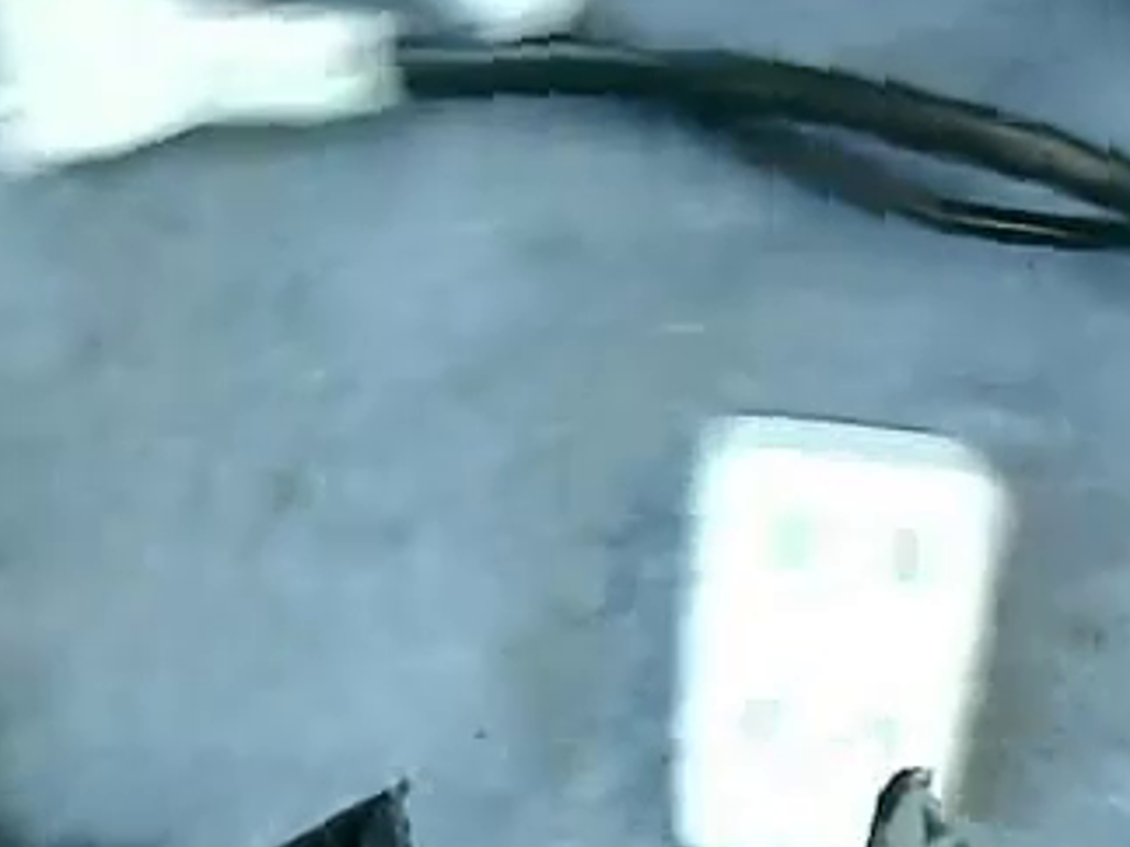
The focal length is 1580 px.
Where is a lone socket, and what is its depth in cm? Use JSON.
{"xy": [841, 638], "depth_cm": 17.0}
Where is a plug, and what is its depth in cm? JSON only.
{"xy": [92, 50], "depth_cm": 16.3}
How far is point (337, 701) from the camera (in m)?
0.202
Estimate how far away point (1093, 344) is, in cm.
16.9
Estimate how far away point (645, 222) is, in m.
0.170
